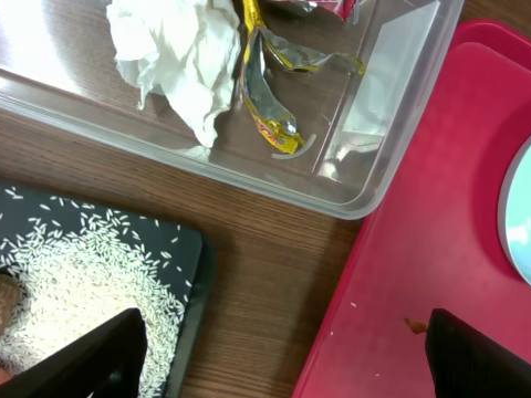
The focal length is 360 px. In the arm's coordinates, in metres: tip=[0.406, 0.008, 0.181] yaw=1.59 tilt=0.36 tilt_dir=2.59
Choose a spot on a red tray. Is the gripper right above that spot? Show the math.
Red tray: pixel (433, 221)
Going straight down, the gripper lands at: (238, 206)
Gap right in the picture ≈ 0.171 m
Gap up in the picture ≈ -0.017 m
Picture right, in the arm's axes = (cos(yaw), sin(yaw)) = (cos(1.59), sin(1.59)) = (-0.019, 1.000)
Picture up, in the arm's axes = (-sin(yaw), cos(yaw)) = (-1.000, -0.019)
Move = gap right × picture right + gap up × picture up = 0.171 × (-0.019, 1.000) + (-0.017) × (-1.000, -0.019) = (0.014, 0.171) m
Goal = tip + move = (0.406, 0.008) + (0.014, 0.171) = (0.420, 0.179) m
Length of the move = √(0.014² + 0.171²) = 0.172 m
Lined up (within 0.02 m)? 0.172 ≥ 0.02, so no
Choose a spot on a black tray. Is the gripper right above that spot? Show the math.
Black tray: pixel (184, 243)
Going straight down, the gripper lands at: (238, 206)
Gap right in the picture ≈ -0.042 m
Gap up in the picture ≈ -0.026 m
Picture right, in the arm's axes = (cos(yaw), sin(yaw)) = (cos(1.59), sin(1.59)) = (-0.019, 1.000)
Picture up, in the arm's axes = (-sin(yaw), cos(yaw)) = (-1.000, -0.019)
Move = gap right × picture right + gap up × picture up = -0.042 × (-0.019, 1.000) + (-0.026) × (-1.000, -0.019) = (0.027, -0.042) m
Goal = tip + move = (0.406, 0.008) + (0.027, -0.042) = (0.433, -0.034) m
Length of the move = √(0.027² + (-0.042)²) = 0.050 m
Lined up (within 0.02 m)? 0.050 ≥ 0.02, so no
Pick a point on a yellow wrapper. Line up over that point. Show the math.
Yellow wrapper: pixel (266, 105)
Going straight down, the gripper lands at: (238, 206)
Gap right in the picture ≈ 0.017 m
Gap up in the picture ≈ 0.075 m
Picture right, in the arm's axes = (cos(yaw), sin(yaw)) = (cos(1.59), sin(1.59)) = (-0.019, 1.000)
Picture up, in the arm's axes = (-sin(yaw), cos(yaw)) = (-1.000, -0.019)
Move = gap right × picture right + gap up × picture up = 0.017 × (-0.019, 1.000) + 0.075 × (-1.000, -0.019) = (-0.075, 0.016) m
Goal = tip + move = (0.406, 0.008) + (-0.075, 0.016) = (0.331, 0.024) m
Length of the move = √((-0.075)² + 0.016²) = 0.077 m
Lined up before the move (within 0.02 m)? 0.077 ≥ 0.02, so no
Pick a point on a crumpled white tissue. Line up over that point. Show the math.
Crumpled white tissue: pixel (178, 55)
Going straight down, the gripper lands at: (238, 206)
Gap right in the picture ≈ -0.039 m
Gap up in the picture ≈ 0.104 m
Picture right, in the arm's axes = (cos(yaw), sin(yaw)) = (cos(1.59), sin(1.59)) = (-0.019, 1.000)
Picture up, in the arm's axes = (-sin(yaw), cos(yaw)) = (-1.000, -0.019)
Move = gap right × picture right + gap up × picture up = -0.039 × (-0.019, 1.000) + 0.104 × (-1.000, -0.019) = (-0.103, -0.041) m
Goal = tip + move = (0.406, 0.008) + (-0.103, -0.041) = (0.303, -0.033) m
Length of the move = √((-0.103)² + (-0.041)²) = 0.111 m
Lined up before the move (within 0.02 m)? 0.111 ≥ 0.02, so no
